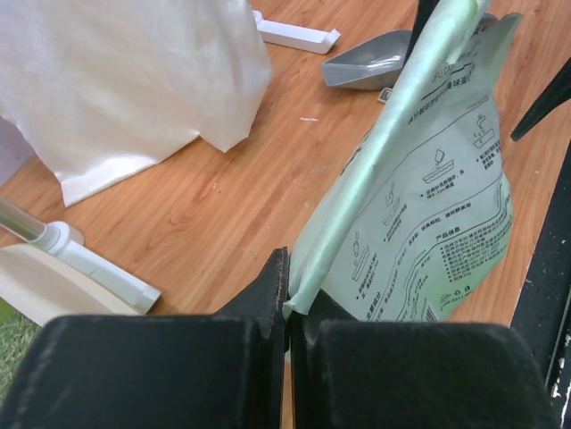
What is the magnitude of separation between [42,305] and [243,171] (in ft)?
0.891

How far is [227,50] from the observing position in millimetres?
367

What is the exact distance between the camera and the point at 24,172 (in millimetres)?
557

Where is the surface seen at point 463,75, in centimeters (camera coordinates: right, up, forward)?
(10.9, 9.0, 21.8)

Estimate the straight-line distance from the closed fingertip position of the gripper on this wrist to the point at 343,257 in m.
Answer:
0.036

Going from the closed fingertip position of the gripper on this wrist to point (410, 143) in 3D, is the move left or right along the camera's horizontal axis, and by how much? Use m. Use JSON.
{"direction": "right", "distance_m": 0.074}

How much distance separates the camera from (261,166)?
1.479 feet

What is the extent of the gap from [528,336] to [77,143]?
557 mm

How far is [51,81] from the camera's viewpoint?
15.57 inches

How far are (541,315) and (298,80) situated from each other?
16.64 inches

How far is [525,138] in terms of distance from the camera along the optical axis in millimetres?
386

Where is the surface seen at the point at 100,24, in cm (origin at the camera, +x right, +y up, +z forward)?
(-19.3, 19.6, 34.9)

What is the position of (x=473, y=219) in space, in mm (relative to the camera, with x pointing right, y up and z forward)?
(126, -1, 240)

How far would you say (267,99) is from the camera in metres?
0.519

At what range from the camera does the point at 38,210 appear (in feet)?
1.640

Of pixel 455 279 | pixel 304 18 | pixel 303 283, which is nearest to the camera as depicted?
pixel 303 283

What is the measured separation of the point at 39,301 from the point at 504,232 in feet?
1.106

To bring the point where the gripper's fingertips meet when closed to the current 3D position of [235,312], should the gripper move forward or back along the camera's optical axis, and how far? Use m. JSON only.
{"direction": "back", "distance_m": 0.066}

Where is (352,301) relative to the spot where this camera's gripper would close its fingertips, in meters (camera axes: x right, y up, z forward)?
(0.032, -0.024, 0.026)

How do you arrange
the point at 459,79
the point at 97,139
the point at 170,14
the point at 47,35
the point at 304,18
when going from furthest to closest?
the point at 304,18 → the point at 97,139 → the point at 47,35 → the point at 170,14 → the point at 459,79

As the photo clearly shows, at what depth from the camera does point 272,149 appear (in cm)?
46.2

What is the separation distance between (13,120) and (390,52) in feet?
1.672

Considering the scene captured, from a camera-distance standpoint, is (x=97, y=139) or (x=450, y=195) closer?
(x=450, y=195)

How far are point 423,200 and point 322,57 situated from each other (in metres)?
0.401

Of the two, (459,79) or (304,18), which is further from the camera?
(304,18)

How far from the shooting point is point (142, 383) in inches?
1.19

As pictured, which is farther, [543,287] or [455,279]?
[543,287]
